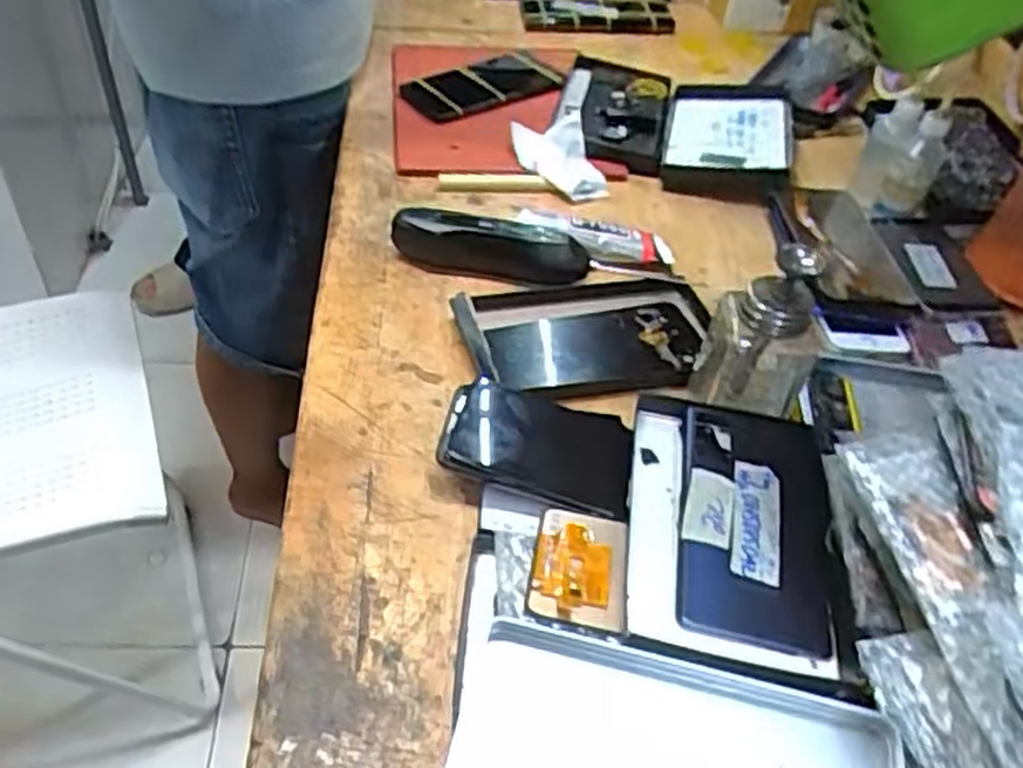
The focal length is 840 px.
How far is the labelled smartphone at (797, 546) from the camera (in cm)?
44.5
